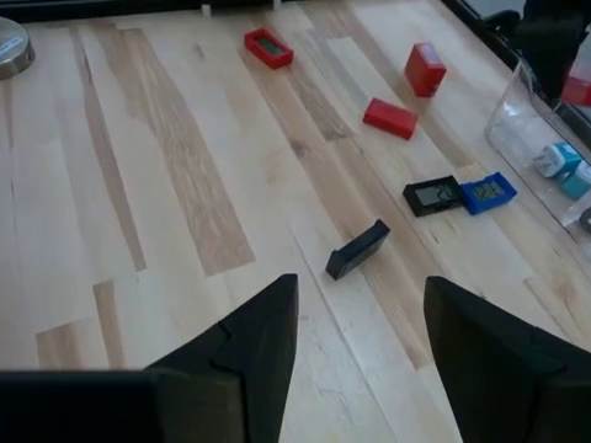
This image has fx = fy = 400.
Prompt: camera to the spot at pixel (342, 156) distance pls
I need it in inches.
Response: Roughly 18.0 inches.

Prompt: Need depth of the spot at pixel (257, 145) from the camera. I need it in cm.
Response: Roughly 45.1 centimetres.

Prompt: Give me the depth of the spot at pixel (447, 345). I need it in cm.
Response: Roughly 8.7 centimetres.

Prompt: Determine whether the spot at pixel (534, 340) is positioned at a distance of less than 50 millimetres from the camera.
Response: Nope.

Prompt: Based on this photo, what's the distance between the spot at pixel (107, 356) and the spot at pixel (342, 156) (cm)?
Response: Roughly 30.2 centimetres.

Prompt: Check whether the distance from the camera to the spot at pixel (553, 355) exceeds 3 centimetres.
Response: Yep.

